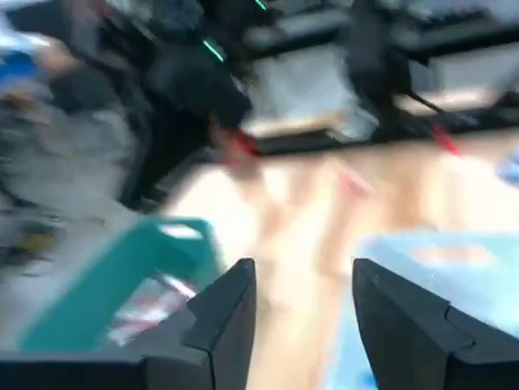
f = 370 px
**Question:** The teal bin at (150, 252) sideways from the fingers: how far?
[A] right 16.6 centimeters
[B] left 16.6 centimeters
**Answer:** B

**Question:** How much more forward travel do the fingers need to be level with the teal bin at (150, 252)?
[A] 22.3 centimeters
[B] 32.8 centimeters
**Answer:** B

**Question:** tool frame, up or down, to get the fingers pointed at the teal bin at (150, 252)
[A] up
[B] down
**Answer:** B

